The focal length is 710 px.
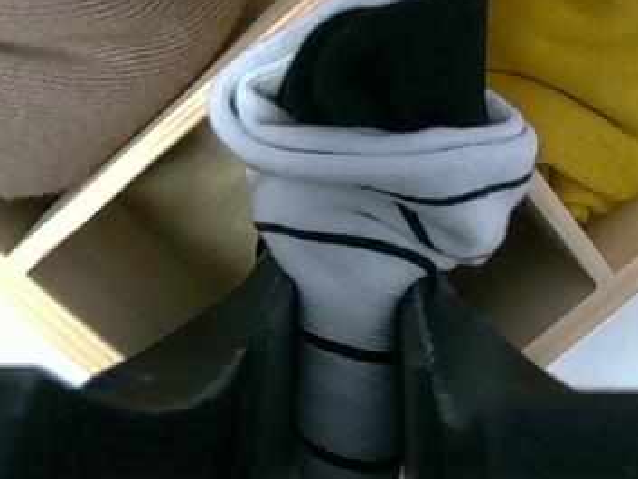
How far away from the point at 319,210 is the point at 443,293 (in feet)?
0.076

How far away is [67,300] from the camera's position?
127 mm

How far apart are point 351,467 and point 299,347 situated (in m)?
0.020

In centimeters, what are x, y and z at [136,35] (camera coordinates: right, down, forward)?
(-2.8, -3.1, 10.8)

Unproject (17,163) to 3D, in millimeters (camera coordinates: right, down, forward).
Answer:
(-46, -12, 113)

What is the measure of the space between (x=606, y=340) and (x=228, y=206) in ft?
0.367

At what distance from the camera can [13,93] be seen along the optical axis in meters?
0.106

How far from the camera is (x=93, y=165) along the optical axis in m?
0.118

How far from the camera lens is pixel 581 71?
0.387 feet

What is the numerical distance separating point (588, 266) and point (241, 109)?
0.070 m

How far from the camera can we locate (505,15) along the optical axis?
121 millimetres

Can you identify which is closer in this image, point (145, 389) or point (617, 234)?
point (145, 389)

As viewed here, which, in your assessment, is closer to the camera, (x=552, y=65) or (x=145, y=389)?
(x=145, y=389)

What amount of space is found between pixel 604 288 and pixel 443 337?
5.2cm

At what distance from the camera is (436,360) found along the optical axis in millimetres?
84

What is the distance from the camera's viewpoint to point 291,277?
0.115 metres

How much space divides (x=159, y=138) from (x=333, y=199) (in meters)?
0.032

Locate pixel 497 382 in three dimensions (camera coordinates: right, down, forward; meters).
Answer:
(0.019, 0.015, 0.076)

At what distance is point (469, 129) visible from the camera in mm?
96

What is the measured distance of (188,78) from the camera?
11.7cm

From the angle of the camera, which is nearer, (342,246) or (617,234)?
(342,246)

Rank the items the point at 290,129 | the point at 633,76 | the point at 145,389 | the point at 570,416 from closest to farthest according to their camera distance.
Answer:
the point at 570,416 < the point at 145,389 < the point at 290,129 < the point at 633,76

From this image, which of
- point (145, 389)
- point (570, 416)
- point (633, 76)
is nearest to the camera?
point (570, 416)
